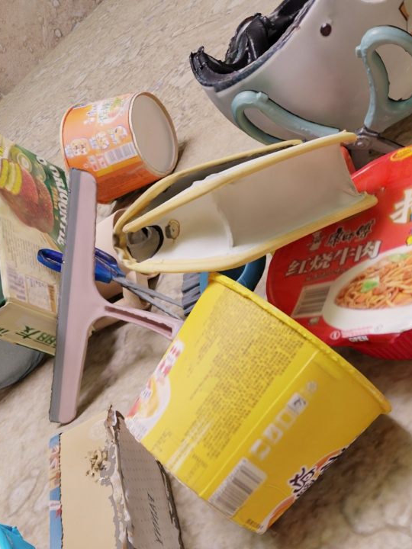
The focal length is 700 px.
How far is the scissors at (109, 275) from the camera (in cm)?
67.8
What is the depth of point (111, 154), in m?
0.928
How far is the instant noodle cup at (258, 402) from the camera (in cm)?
43.5
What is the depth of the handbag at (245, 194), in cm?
50.8
